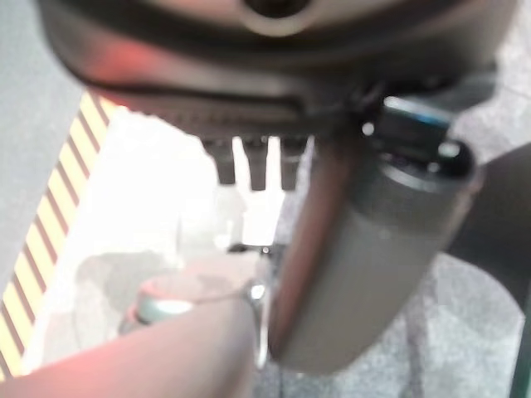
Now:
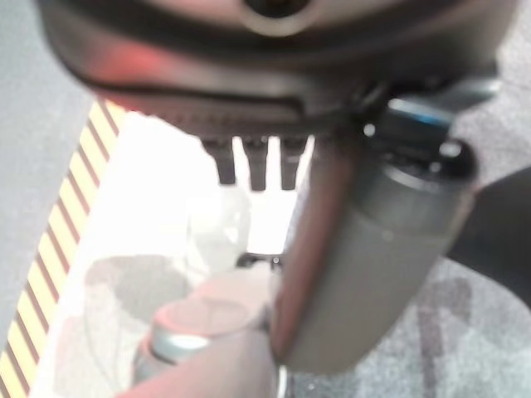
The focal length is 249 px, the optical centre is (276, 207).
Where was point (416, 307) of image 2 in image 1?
hidden
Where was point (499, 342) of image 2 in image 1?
[481, 331]
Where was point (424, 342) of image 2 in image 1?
[409, 330]
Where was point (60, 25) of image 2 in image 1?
on the gripper
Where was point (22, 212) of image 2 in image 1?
[10, 203]
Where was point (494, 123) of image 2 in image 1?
[475, 122]
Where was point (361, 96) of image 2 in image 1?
on the gripper
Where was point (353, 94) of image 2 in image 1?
on the gripper
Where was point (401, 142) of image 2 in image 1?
on the gripper
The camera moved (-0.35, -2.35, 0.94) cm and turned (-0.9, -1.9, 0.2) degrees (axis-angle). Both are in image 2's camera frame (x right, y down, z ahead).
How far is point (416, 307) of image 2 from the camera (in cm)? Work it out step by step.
Match in image 1: hidden, so can't triangulate
Depth ≈ 47.8 cm
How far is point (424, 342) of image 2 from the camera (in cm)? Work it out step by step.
Match in image 1: (409, 330)
Lens distortion: small
With the camera's turn undone = (409, 330) rotated by (0.9, 1.9, -0.2) degrees = (419, 327)
Parallax in y = 327 - 342 = -15 px
Pixels from centre = 327 - 207 = 120 px
Depth = (focal length × move down - pixels from centre × move ahead) / parallax = (249 × (-2.35) - 120 × 0.94) / (-15) = (-585.15 - 112.8) / (-15) = -697.95 / (-15) = 46.5 cm
